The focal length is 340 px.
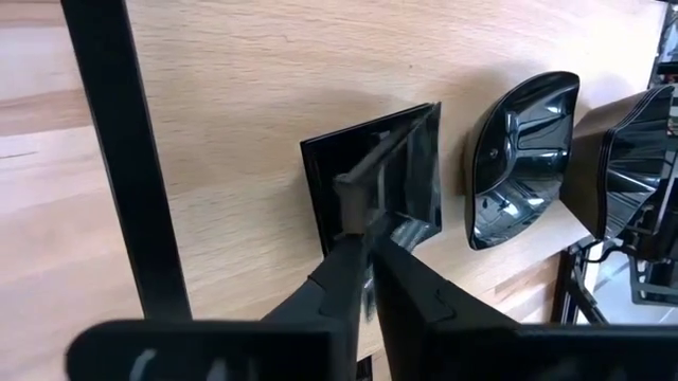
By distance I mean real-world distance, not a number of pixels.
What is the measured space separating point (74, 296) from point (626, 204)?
0.409 meters

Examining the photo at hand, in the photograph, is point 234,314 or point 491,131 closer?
point 234,314

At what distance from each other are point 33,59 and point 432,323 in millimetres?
256

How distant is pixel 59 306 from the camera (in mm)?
233

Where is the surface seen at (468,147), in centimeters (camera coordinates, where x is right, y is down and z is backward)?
(6.7, -2.4, -18.0)

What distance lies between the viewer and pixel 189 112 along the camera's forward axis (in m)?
0.109

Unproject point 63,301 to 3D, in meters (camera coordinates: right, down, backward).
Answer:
(-0.191, 0.074, -0.233)

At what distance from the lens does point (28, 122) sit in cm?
20.1

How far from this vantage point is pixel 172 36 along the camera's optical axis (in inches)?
3.99

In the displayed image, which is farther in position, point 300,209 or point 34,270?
point 34,270

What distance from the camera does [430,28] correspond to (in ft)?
0.499

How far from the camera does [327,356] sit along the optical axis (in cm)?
3.5

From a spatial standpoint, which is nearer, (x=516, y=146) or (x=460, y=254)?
(x=516, y=146)

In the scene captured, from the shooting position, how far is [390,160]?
0.119 m

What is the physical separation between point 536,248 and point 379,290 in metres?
0.229

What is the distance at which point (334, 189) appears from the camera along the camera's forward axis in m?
0.123

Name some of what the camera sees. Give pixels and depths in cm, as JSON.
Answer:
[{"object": "round plate", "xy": [516, 159], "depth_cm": 18.7}]

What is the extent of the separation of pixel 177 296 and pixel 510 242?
0.715ft
